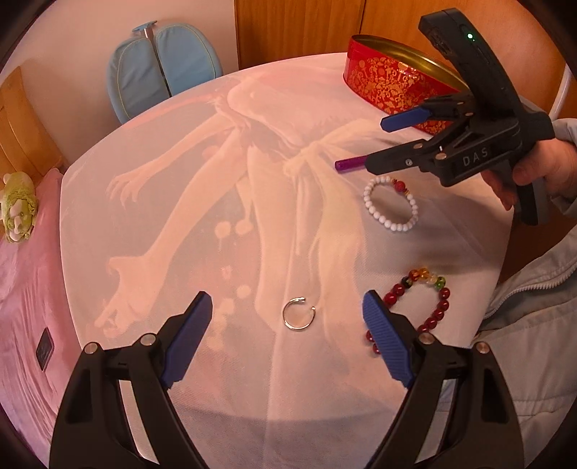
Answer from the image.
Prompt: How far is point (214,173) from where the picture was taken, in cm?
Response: It's roughly 19.3 centimeters from the lens.

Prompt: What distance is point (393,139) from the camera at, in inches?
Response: That's 9.0 inches.

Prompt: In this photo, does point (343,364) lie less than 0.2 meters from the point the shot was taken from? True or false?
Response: true

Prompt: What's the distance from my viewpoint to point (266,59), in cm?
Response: Estimated at 80.8 centimeters.

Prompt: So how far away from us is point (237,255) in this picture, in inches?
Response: Estimated at 6.2 inches.

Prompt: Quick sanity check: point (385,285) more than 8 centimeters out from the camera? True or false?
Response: true

